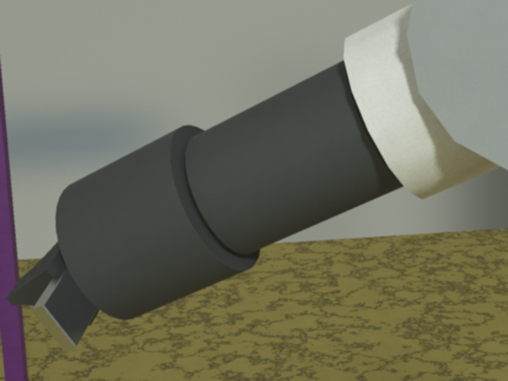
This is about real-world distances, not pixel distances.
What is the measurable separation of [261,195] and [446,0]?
0.10 metres

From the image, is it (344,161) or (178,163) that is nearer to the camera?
(344,161)

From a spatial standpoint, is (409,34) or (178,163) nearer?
(409,34)

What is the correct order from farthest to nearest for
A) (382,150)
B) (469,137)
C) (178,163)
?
1. (178,163)
2. (382,150)
3. (469,137)

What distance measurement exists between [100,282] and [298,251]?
4.01 meters

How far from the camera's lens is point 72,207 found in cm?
35.8

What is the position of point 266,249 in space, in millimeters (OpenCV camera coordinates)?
(59, 282, 4398)

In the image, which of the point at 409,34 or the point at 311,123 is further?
the point at 311,123

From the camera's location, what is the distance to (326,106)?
316 millimetres

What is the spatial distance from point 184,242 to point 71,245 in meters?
0.05

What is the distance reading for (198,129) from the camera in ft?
1.22

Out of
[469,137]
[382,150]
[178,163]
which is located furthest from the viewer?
[178,163]

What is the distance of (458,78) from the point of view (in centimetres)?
28.1

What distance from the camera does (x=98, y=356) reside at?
3088mm

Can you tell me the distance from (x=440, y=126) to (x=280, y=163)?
58 mm

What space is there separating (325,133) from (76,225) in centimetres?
10.5

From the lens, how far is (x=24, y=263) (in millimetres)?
4298

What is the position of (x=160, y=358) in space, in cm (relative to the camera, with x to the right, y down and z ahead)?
(-30.8, 55.5, 305.3)

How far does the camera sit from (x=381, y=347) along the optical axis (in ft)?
10.11

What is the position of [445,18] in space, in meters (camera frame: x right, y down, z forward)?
(0.058, -0.052, 0.280)

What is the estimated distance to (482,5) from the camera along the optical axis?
27.3 cm

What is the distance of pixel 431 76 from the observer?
28.5 cm

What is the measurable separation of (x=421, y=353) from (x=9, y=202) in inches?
54.99
